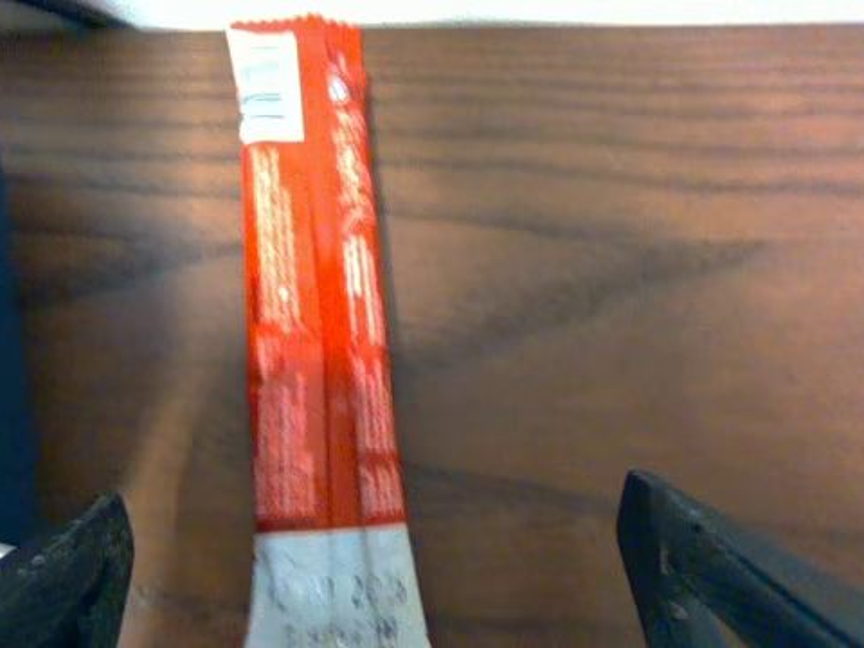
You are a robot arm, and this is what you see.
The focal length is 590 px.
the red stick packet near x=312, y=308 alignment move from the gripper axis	Left: 1.0cm and up: 2.3cm
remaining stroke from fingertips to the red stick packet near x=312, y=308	3.9cm
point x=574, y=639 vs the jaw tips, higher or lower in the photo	Lower
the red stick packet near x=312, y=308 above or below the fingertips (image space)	Above
